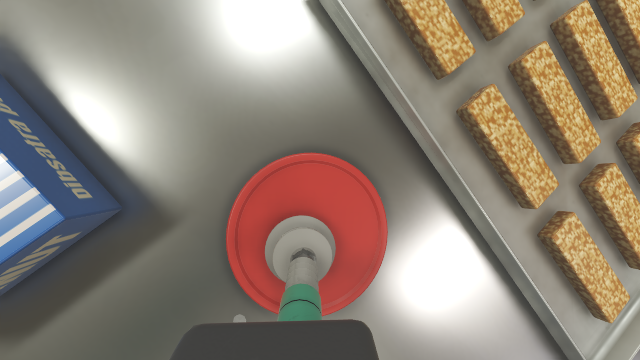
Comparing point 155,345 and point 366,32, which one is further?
point 366,32

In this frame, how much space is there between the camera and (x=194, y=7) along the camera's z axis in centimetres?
17.8

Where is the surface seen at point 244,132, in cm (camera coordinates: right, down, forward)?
(-4.9, -3.1, 18.5)

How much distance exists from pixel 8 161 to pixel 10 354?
119 millimetres

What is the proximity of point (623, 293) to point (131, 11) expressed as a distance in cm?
42.7

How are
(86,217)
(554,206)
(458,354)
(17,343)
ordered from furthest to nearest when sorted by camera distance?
(554,206), (458,354), (17,343), (86,217)

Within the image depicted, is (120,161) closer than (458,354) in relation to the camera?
Yes

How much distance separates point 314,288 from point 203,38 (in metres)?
0.163

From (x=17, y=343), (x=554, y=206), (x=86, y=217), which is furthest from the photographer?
(x=554, y=206)

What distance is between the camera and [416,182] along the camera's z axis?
0.706 ft

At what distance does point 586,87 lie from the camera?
0.250 meters

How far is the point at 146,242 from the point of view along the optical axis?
0.556ft

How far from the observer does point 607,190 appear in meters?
0.240

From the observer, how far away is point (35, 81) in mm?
157

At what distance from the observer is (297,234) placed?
16.4 cm

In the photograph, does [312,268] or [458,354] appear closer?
[312,268]

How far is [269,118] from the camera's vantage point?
18.9 cm

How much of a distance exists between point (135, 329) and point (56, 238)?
0.242ft

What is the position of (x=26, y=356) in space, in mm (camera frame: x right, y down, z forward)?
(-159, 96, 154)

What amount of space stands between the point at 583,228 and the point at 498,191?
7.7 cm

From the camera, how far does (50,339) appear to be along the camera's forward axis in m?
0.157

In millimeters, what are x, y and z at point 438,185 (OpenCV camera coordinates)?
(92, 4, 220)

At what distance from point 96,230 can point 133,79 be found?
0.091 metres
